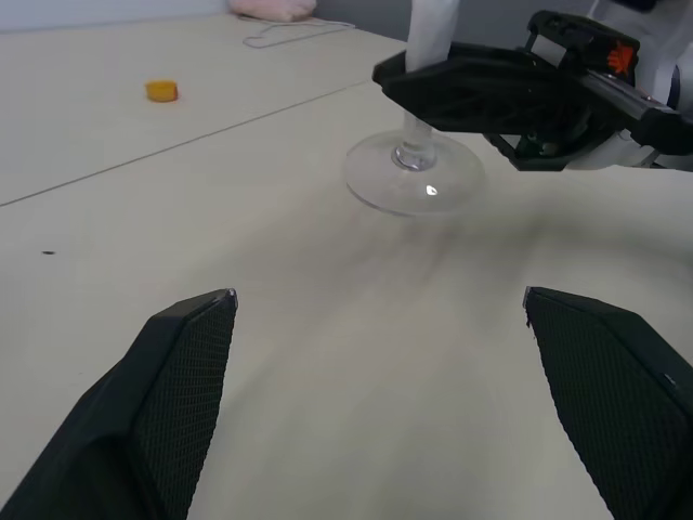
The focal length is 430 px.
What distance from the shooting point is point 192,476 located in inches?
2.82

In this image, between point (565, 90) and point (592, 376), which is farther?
point (565, 90)

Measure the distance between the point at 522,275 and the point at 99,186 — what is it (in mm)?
280

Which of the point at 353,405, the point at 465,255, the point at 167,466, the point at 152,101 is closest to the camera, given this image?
the point at 167,466

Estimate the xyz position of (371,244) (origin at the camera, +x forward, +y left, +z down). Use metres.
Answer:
(0.271, -0.014, -0.012)

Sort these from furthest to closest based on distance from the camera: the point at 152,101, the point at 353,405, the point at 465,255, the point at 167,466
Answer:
1. the point at 152,101
2. the point at 465,255
3. the point at 353,405
4. the point at 167,466

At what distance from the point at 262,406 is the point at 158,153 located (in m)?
0.240

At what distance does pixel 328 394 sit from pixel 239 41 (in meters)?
0.614

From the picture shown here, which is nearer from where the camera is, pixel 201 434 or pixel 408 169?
pixel 201 434

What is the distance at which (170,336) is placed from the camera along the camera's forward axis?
0.071m

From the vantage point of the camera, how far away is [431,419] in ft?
0.587

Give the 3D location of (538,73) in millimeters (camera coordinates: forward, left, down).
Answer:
(193, -86, -87)

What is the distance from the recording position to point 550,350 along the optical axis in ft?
0.300

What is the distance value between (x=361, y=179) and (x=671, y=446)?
0.286 meters

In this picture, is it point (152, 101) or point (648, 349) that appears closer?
point (648, 349)

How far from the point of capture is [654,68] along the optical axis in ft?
0.655

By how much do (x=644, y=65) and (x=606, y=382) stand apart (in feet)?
0.644

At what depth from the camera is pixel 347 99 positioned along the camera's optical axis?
483 mm

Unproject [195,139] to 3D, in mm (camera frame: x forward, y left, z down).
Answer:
(357, 130, -105)

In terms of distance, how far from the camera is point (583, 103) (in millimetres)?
197

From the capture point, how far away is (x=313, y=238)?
10.52 inches

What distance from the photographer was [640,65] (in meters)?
0.201

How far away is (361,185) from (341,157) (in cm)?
4.6
